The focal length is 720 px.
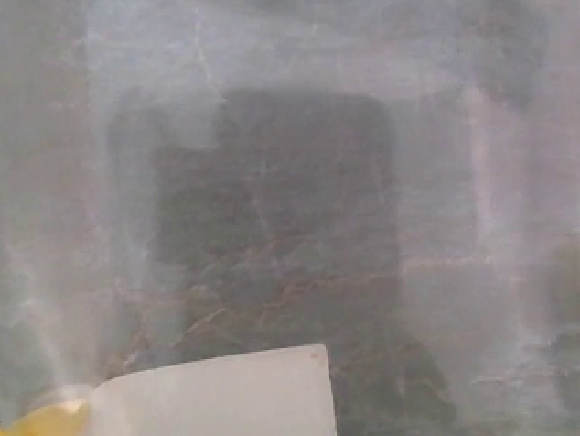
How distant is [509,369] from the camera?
126 millimetres

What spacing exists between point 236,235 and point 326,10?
0.042 metres

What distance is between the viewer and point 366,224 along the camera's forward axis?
0.409 ft

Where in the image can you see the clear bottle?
(271, 114)

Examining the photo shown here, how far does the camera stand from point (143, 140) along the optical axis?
122 millimetres

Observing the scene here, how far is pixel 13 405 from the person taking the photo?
120mm

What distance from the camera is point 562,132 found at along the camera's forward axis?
12.8cm

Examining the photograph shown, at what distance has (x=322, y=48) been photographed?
4.91 inches

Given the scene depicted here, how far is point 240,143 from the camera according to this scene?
123mm

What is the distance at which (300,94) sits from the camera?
124 mm

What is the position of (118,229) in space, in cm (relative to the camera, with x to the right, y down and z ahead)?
(-2.8, 0.2, 12.2)

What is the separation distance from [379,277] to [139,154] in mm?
46

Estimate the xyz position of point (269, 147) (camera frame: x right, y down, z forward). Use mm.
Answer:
(-3, -12, 124)

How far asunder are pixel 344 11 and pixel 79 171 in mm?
53

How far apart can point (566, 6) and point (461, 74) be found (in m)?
0.025
